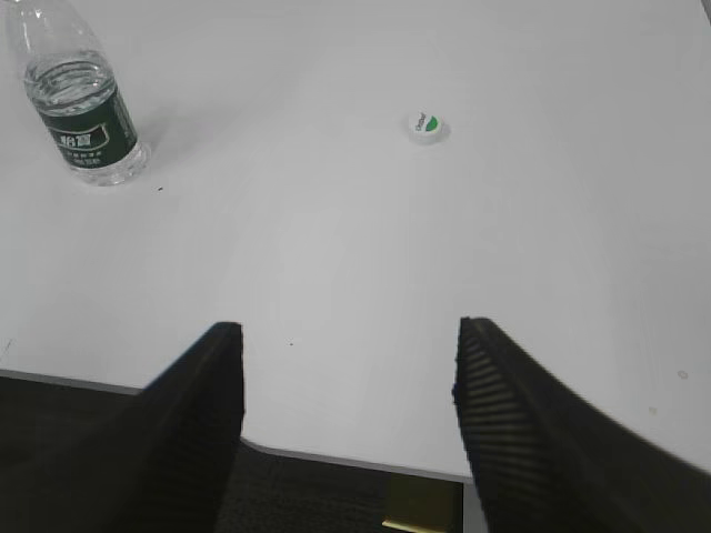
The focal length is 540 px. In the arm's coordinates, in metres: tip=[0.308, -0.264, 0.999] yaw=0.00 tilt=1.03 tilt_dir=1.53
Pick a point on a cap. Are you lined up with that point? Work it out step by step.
Cap: pixel (427, 128)
Spot straight below the gripper: (324, 523)
Error right in the image ≈ 0.088 m
Error up in the image ≈ 0.317 m
Image right, in the arm's axes = (cos(yaw), sin(yaw)) = (cos(0.00), sin(0.00)) = (1.000, 0.000)
Image up, in the arm's axes = (-sin(yaw), cos(yaw)) = (0.000, 1.000)
Move = error right × image right + error up × image up = 0.088 × (1.000, 0.000) + 0.317 × (0.000, 1.000) = (0.088, 0.317) m
New position = tip + move = (0.308, -0.264) + (0.088, 0.317) = (0.396, 0.053) m
Length of the move = √(0.088² + 0.317²) = 0.329 m
Lined up (within 0.02 m)? 0.329 ≥ 0.02, so no
